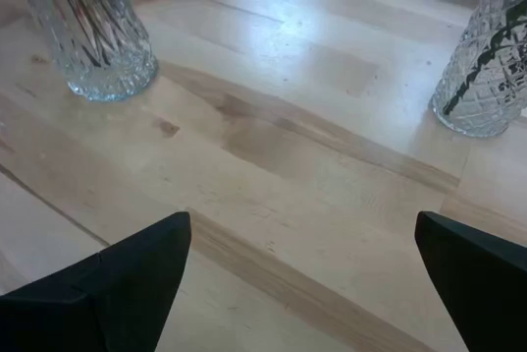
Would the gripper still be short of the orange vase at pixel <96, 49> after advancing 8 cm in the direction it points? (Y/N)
Y

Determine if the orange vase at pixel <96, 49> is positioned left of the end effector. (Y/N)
Y

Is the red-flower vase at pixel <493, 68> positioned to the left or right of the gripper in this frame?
right

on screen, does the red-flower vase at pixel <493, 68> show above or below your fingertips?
above

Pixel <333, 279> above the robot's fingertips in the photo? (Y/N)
N

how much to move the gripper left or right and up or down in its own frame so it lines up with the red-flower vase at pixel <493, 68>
11.0 cm to the right; 4.8 cm up

